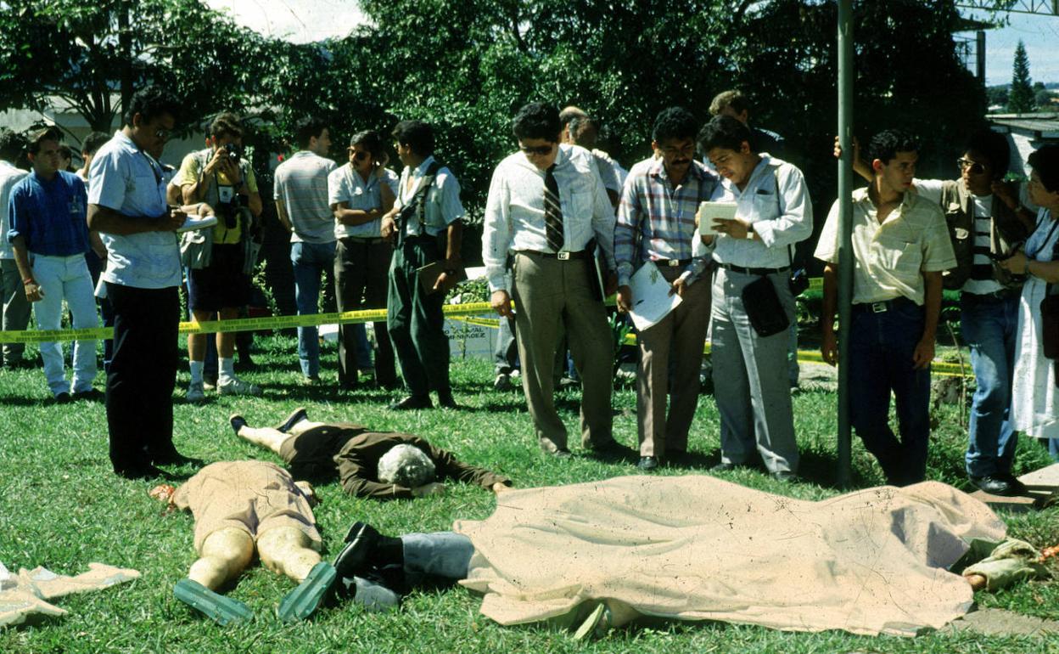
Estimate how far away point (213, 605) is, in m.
4.418
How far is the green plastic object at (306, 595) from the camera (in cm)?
438.7
